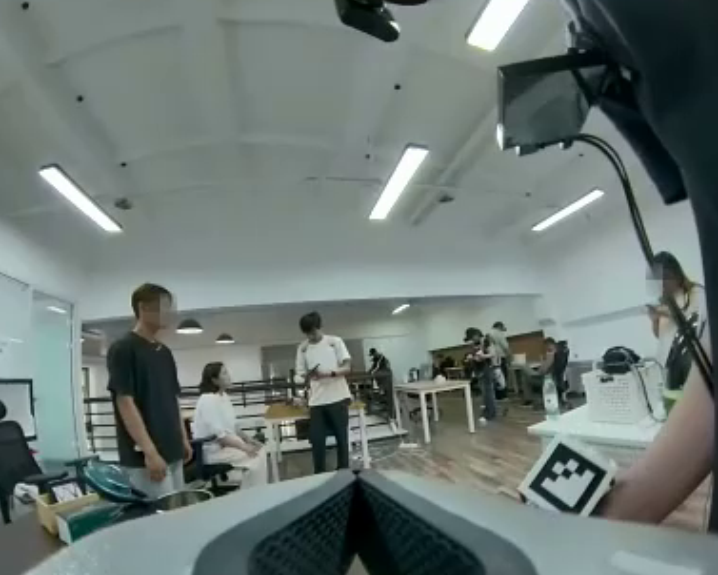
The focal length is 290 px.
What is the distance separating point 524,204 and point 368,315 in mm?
3703

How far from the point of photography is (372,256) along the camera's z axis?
4.62m

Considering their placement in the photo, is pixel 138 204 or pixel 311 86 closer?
pixel 311 86

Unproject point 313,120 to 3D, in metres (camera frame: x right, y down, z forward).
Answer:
(-0.536, -2.015, 3.276)

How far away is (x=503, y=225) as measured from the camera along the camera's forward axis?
17.775 feet

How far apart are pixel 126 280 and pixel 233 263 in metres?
1.67

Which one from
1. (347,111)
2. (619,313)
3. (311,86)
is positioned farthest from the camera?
(619,313)

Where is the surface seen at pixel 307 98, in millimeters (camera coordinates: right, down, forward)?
(-553, -2111, 2945)

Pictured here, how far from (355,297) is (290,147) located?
7.574 feet

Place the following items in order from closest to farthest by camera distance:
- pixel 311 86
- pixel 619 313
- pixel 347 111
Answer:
pixel 311 86 → pixel 347 111 → pixel 619 313

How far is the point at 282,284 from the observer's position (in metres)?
4.18

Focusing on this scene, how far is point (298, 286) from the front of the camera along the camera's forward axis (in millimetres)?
4224

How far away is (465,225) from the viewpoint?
204.42 inches

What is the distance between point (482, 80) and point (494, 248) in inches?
125.97

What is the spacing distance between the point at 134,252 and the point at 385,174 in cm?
401.2

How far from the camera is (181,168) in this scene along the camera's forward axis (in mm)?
3515

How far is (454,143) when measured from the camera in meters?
3.69

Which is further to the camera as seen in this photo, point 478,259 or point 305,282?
point 478,259

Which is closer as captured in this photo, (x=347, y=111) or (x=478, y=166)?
(x=347, y=111)

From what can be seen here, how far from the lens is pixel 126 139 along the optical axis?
2729 millimetres

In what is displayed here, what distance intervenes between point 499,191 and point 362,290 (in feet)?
9.96

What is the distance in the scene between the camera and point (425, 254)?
191.02 inches

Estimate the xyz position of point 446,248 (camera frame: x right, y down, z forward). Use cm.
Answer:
(153.2, -70.9, 497.7)
